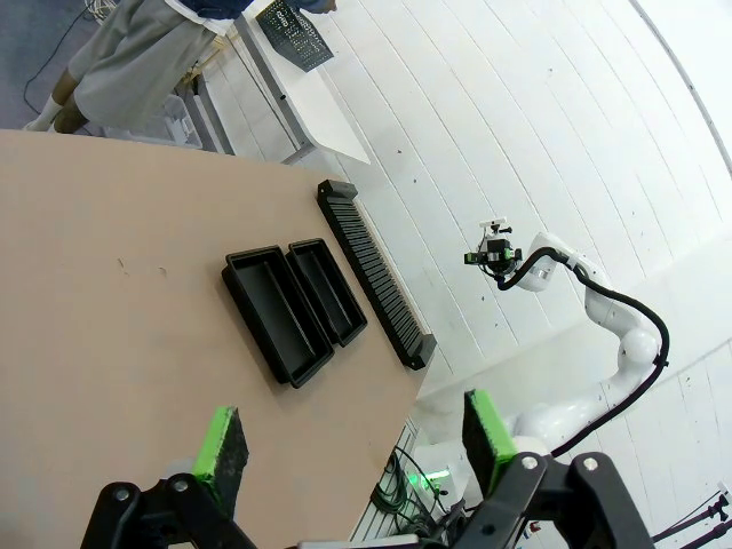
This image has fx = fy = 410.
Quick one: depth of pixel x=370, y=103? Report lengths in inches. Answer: 79.0 in
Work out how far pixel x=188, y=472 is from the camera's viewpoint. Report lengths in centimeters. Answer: 9.5 cm
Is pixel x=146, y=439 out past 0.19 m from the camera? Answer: yes
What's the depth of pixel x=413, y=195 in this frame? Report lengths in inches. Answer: 79.2 in
